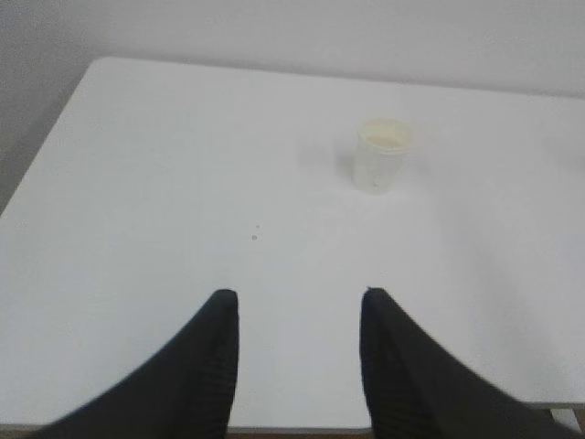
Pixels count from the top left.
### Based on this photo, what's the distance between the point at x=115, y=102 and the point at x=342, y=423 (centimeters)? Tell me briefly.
They're about 46.1 cm apart.

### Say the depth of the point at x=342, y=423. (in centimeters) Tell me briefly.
Looks like 32.1 cm.

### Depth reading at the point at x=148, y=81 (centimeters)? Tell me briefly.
Depth: 62.0 cm.

